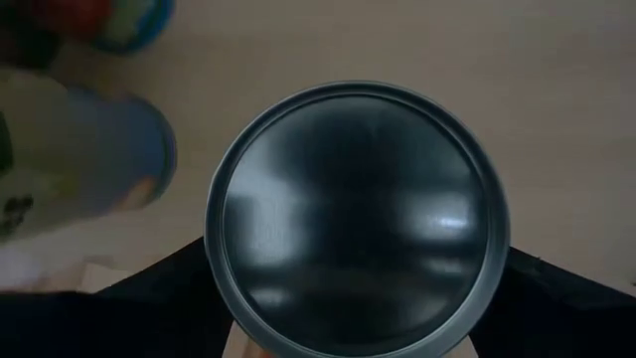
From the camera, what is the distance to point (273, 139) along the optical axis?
7.6cm

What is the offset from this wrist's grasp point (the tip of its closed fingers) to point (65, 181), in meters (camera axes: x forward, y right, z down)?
(0.005, -0.102, -0.019)

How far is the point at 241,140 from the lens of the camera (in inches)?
3.03

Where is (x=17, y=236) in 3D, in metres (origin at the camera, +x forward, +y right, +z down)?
(0.110, -0.104, 0.019)

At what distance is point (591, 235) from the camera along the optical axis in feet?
0.55

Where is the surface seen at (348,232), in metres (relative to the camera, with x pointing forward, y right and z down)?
(0.073, 0.006, 0.011)

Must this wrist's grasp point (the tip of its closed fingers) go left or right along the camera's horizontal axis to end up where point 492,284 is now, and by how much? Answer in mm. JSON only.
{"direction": "right", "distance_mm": 27}

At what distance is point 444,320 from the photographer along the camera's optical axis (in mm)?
67

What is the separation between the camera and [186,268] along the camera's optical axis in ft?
0.23

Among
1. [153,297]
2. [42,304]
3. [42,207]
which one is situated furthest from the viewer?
[42,207]

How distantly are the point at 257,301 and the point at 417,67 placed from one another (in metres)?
0.14

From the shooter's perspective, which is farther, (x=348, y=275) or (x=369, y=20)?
(x=369, y=20)

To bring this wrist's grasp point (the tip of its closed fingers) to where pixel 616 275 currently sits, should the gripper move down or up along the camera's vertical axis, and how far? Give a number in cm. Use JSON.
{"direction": "down", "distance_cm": 3.1}

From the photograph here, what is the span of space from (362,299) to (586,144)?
16.3cm

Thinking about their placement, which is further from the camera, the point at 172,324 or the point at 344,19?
the point at 344,19

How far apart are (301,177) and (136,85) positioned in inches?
6.02

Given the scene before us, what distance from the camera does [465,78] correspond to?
0.537 ft

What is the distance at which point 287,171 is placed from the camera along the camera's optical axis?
0.07 metres

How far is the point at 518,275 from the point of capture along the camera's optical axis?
70 mm

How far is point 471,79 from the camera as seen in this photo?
0.16 metres

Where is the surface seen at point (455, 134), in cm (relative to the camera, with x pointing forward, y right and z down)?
(7.3, 3.1, -1.1)

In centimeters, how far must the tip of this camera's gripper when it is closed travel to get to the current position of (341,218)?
3.8

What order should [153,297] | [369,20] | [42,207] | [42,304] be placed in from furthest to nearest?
[369,20] > [42,207] > [153,297] > [42,304]

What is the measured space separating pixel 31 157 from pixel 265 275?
87mm

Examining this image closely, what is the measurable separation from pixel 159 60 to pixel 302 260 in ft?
0.52

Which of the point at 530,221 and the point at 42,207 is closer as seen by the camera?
the point at 42,207
